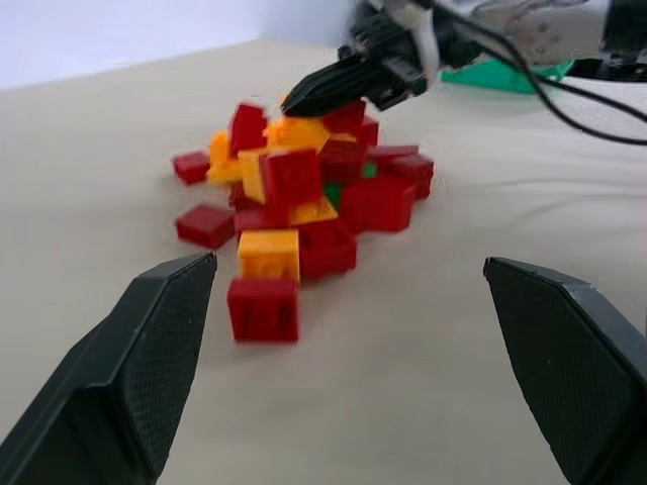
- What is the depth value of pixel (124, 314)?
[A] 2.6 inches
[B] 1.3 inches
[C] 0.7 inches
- [A]
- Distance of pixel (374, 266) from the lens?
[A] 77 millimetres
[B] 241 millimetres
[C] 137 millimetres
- [B]
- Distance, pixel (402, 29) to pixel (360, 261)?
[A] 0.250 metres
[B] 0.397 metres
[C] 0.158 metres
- [C]
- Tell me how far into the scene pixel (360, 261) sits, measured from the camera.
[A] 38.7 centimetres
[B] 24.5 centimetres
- [B]
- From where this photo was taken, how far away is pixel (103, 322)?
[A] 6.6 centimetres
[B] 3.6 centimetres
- [A]
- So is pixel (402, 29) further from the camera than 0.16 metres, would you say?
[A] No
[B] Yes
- [B]
